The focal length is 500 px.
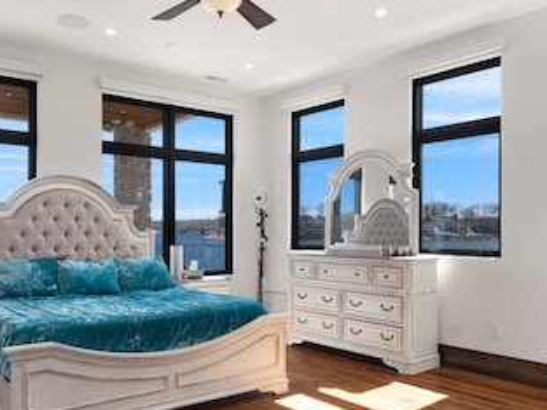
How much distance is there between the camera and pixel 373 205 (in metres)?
5.20

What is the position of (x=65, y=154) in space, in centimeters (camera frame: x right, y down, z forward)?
(-208, -50, 483)

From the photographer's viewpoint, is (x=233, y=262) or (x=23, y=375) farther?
(x=233, y=262)

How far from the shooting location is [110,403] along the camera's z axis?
9.18ft

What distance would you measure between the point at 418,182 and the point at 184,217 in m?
2.63

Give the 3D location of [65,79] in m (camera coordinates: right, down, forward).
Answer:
(-2.08, -1.25, 4.87)

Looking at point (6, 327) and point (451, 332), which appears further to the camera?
point (451, 332)

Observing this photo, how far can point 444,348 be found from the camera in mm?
4578

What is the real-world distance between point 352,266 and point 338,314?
498 mm

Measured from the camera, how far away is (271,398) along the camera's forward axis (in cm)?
352

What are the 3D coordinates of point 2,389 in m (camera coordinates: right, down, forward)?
(-1.54, 1.06, 2.65)

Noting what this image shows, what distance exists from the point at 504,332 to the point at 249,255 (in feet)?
10.1

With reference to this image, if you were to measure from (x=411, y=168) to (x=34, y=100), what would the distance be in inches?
145

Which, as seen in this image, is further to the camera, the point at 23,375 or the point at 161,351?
the point at 161,351

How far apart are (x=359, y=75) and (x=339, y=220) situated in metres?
1.55

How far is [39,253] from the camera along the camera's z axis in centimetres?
429

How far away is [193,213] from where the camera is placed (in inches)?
235

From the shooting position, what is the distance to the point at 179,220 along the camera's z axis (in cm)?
582

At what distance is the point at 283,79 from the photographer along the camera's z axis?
5.94m

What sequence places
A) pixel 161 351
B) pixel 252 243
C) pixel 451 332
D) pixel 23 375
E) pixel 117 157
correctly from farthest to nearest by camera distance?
pixel 252 243
pixel 117 157
pixel 451 332
pixel 161 351
pixel 23 375

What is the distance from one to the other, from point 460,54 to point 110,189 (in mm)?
3627

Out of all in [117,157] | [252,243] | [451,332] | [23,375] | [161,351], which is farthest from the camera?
[252,243]

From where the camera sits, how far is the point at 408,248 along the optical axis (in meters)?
4.85
